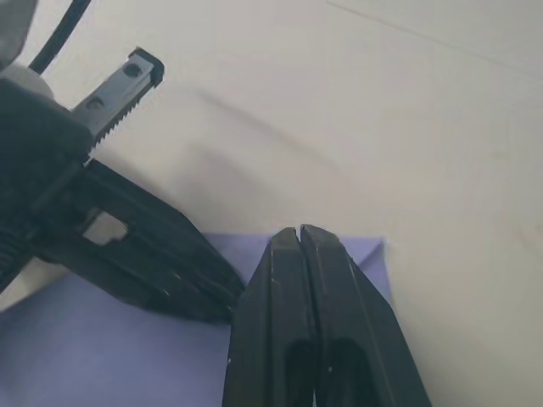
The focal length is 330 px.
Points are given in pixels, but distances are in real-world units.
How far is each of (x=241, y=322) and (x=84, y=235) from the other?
7.4 centimetres

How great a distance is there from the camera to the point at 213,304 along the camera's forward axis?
0.10 metres

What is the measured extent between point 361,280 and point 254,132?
12.1 centimetres

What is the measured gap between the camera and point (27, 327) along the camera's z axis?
11.1 cm

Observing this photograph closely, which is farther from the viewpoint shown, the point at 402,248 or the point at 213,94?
the point at 213,94

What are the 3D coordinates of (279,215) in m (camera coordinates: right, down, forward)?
(0.003, 0.006, 0.143)

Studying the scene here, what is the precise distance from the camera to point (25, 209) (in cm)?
9.9

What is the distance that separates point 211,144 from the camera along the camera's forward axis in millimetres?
172

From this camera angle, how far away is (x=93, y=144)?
0.372 ft

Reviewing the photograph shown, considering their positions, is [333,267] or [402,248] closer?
[333,267]

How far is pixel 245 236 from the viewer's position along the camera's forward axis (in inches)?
5.38

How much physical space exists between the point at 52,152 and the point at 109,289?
0.150 feet

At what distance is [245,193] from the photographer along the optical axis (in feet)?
0.50

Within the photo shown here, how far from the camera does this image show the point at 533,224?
135 millimetres

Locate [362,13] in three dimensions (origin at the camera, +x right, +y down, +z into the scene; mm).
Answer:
(70, -144, 252)

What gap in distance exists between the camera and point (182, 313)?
10.3cm

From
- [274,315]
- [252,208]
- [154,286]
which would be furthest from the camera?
[252,208]

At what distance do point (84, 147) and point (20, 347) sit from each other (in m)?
0.07

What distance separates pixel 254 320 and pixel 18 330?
0.10 metres

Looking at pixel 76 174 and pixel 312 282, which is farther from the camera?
pixel 76 174

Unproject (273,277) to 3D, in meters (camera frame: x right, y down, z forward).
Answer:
(0.000, 0.016, 0.069)

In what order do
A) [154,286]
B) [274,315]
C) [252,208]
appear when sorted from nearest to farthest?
[274,315] < [154,286] < [252,208]

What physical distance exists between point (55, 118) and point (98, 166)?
0.074 ft
